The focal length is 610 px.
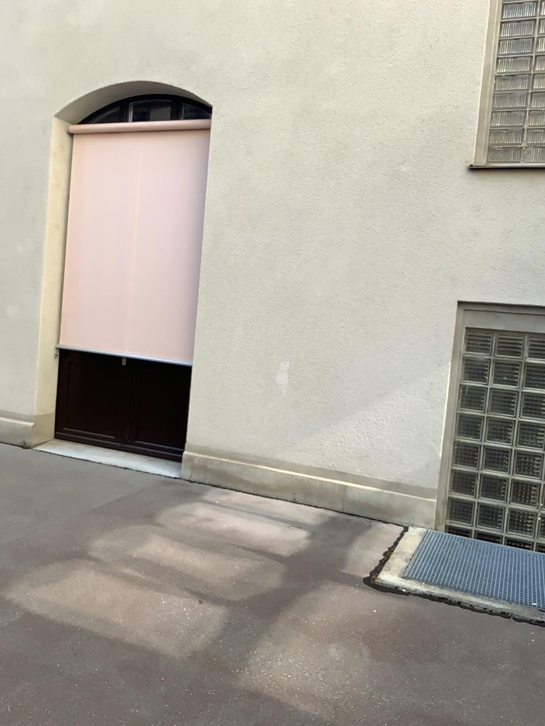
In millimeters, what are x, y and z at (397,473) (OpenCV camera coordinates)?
(921, 840, 4539)

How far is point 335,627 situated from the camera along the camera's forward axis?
2889 millimetres

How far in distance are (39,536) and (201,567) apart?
3.43ft

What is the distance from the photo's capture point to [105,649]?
8.34 ft

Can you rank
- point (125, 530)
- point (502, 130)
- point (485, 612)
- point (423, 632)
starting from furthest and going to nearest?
1. point (502, 130)
2. point (125, 530)
3. point (485, 612)
4. point (423, 632)

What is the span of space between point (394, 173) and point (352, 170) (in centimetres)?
33

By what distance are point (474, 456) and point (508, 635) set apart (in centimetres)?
166

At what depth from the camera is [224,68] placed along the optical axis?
4.97m

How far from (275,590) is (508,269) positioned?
2653 mm

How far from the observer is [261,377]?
16.3ft

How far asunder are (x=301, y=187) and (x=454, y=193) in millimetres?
1168

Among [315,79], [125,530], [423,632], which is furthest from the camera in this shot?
[315,79]

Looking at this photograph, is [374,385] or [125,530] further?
[374,385]

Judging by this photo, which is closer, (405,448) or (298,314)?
(405,448)

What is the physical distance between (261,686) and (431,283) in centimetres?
300

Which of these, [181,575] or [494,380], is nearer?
[181,575]

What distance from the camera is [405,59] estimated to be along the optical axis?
14.6 ft

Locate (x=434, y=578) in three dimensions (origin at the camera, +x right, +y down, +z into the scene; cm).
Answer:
(92, 125, 350)

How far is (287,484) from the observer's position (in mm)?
4855

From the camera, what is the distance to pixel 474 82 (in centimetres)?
429

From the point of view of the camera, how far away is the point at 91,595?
2994 millimetres

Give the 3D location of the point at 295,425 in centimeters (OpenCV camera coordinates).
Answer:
(17, 51, 484)

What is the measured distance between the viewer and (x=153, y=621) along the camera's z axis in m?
2.80
